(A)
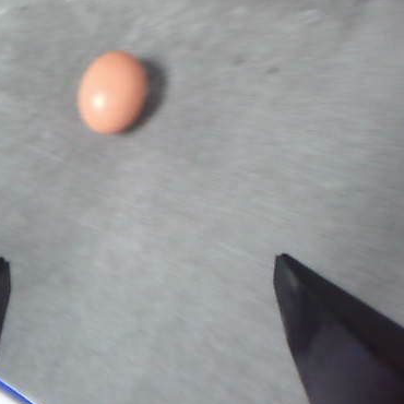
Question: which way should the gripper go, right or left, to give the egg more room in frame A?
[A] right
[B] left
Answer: A

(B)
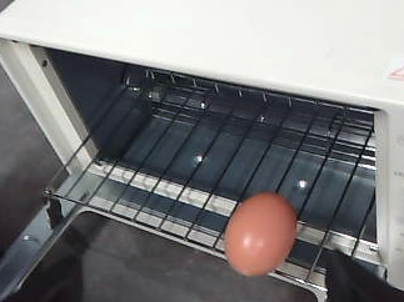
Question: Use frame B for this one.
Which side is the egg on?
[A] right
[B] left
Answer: A

